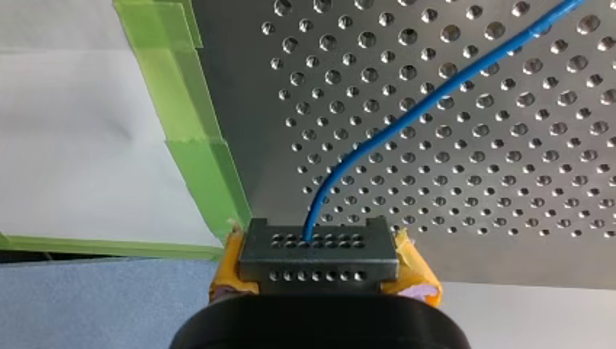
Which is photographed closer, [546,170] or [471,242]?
[546,170]

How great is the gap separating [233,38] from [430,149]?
133 millimetres

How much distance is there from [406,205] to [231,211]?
138 mm

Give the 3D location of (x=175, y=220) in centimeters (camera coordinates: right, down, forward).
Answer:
(-11.6, 2.9, 37.7)

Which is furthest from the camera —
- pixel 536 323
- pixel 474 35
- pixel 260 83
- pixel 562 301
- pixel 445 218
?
pixel 536 323

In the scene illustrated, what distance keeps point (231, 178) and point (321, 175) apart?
69 millimetres

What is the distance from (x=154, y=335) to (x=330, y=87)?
41.6cm

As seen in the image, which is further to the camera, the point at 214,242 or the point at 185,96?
the point at 214,242

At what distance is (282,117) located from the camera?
272mm

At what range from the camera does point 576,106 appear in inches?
9.15

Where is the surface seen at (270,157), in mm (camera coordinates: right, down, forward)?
(-27, -20, 300)

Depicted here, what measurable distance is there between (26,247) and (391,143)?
40.3cm

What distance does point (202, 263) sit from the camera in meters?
0.432

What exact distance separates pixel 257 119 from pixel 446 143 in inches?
4.63

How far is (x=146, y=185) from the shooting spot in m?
0.347

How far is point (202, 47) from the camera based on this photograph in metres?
0.246

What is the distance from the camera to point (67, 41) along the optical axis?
0.260 m

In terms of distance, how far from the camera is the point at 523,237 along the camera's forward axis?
0.314 metres

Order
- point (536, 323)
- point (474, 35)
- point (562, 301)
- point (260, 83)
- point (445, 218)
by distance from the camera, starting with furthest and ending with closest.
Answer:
1. point (536, 323)
2. point (562, 301)
3. point (445, 218)
4. point (260, 83)
5. point (474, 35)

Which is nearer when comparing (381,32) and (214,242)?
(381,32)

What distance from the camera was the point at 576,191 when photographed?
27.4cm

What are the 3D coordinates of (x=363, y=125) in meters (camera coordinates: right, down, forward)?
(0.033, -0.037, 0.265)

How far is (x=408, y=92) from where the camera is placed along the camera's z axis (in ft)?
0.799
